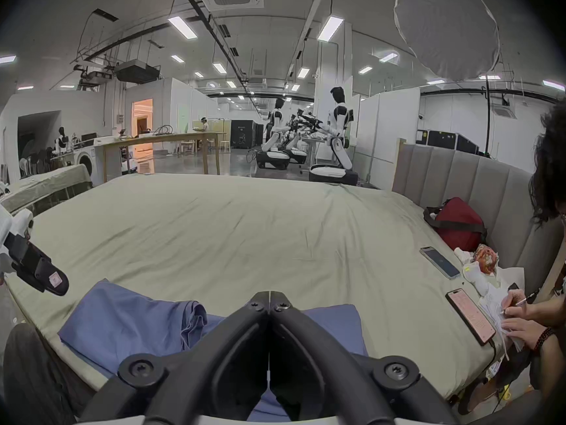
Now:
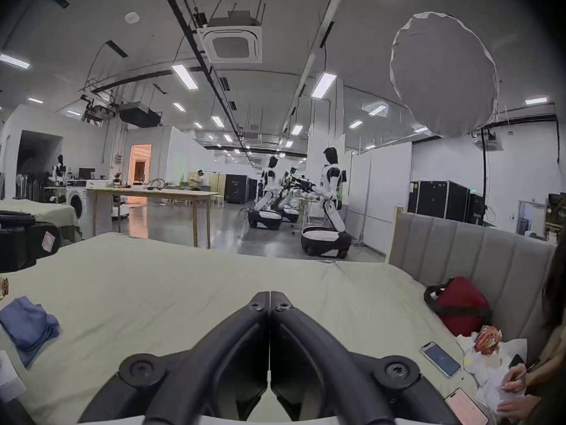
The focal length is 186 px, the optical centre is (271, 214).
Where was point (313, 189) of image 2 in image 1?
[320, 126]
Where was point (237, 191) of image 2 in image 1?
[243, 136]
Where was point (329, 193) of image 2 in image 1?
[336, 130]
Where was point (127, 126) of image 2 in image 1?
[125, 85]
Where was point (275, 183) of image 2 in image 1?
[282, 124]
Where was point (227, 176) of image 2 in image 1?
[232, 122]
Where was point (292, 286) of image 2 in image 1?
[300, 196]
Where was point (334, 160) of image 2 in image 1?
[341, 100]
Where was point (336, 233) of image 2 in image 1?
[343, 170]
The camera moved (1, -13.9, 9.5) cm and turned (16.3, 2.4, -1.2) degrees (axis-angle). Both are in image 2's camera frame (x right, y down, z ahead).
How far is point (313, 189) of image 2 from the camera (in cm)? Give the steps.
Same point in image 1: (320, 126)
Lens distortion: too large to triangulate
Depth by eye ≈ 236.7 cm
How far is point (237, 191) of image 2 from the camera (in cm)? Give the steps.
Same point in image 1: (243, 136)
Lens distortion: small
Without the rotation = (243, 136) rotated by (-16.3, -2.4, 1.2) degrees = (238, 192)
Shift in x = 238 − 237 = 1 px, too small to triangulate
Depth by eye ≈ 825.3 cm
